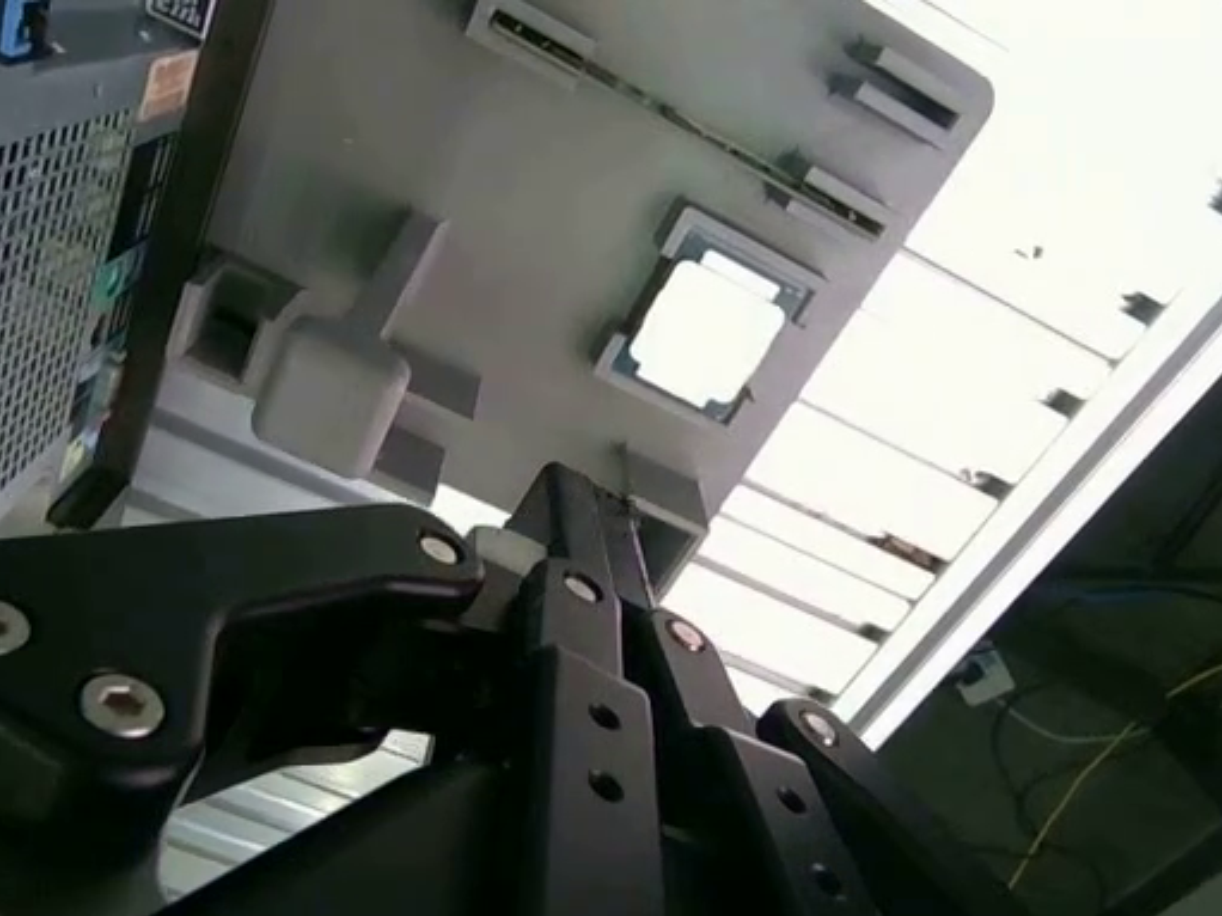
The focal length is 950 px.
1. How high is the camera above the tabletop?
roughly 33.5 centimetres
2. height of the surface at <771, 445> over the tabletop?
roughly 0.0 centimetres
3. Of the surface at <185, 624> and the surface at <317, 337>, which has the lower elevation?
the surface at <317, 337>
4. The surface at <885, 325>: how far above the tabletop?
roughly 0.0 centimetres
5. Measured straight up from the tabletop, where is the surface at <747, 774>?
roughly 26.6 centimetres
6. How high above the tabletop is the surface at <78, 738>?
roughly 28.6 centimetres
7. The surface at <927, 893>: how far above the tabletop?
roughly 27.1 centimetres
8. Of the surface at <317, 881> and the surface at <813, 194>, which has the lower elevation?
the surface at <813, 194>
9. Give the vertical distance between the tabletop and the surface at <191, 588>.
roughly 26.3 centimetres
